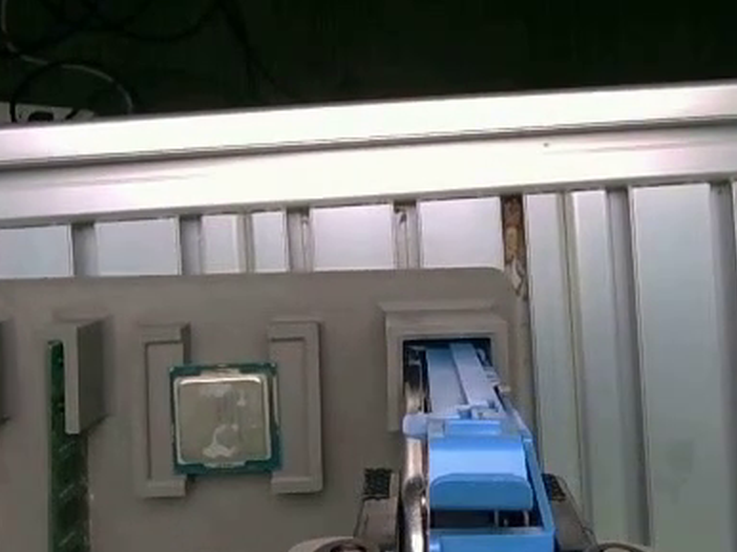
To grasp the processor chip, what opening width is needed?
Answer: 1.4 inches
The disk or the grey holder tray: which one is farther away from the camera?
Answer: The grey holder tray
